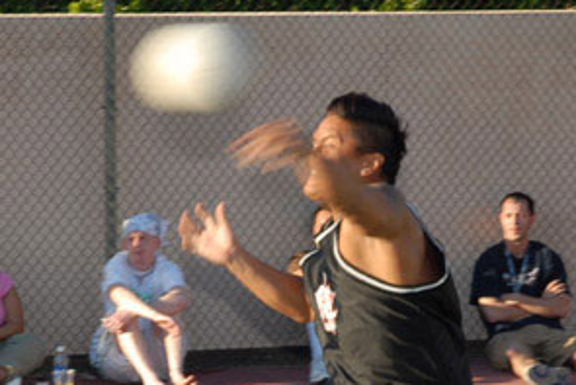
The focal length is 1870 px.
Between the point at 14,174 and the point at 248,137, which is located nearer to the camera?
the point at 248,137

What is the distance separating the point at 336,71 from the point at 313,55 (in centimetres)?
21

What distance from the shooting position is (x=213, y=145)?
1368cm

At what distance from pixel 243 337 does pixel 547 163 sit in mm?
2688

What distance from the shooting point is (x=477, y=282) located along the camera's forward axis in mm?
13328

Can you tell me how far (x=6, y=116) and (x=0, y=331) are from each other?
162 centimetres

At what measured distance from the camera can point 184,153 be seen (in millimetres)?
13558

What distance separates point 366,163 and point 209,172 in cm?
810

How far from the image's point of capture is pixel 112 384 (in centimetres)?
1304

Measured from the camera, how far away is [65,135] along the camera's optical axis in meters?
13.3

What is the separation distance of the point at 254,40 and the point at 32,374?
2.92 m

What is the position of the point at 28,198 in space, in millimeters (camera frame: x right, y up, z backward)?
(-1853, -41, -13281)

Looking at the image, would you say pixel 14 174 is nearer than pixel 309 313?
No

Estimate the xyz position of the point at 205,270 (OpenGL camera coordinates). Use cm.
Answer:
(-60, -57, -1364)

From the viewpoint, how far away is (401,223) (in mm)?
5347

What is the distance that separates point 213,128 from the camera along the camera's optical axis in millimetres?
13673

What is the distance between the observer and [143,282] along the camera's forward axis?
12.6 metres

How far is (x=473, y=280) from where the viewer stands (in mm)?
13391

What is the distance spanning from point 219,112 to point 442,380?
8.20 meters

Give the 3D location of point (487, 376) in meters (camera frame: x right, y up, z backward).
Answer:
(1.41, -1.30, -13.18)
